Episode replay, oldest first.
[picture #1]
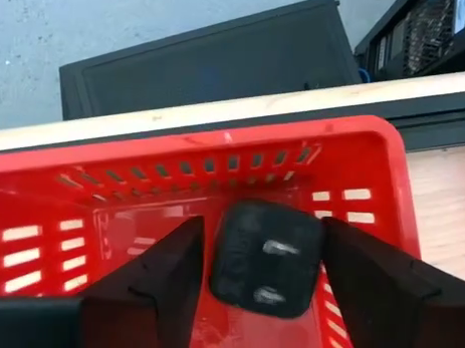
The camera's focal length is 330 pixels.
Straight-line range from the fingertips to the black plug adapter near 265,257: 2.0 cm.
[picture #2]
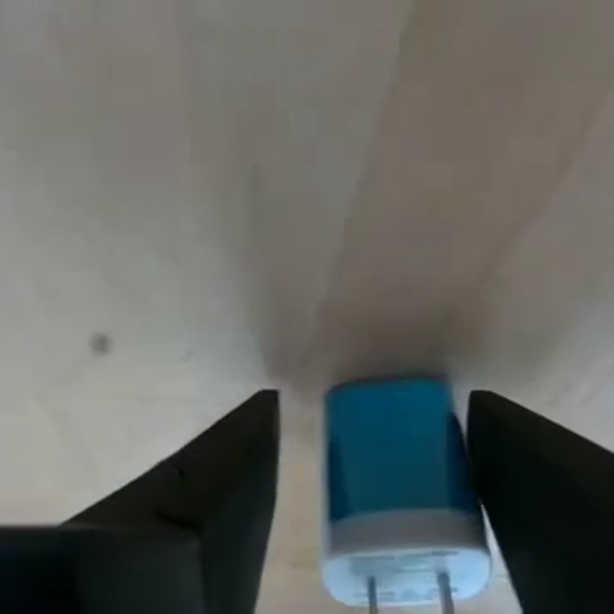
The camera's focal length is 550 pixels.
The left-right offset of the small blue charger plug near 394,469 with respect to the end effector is 0.2 cm to the right.
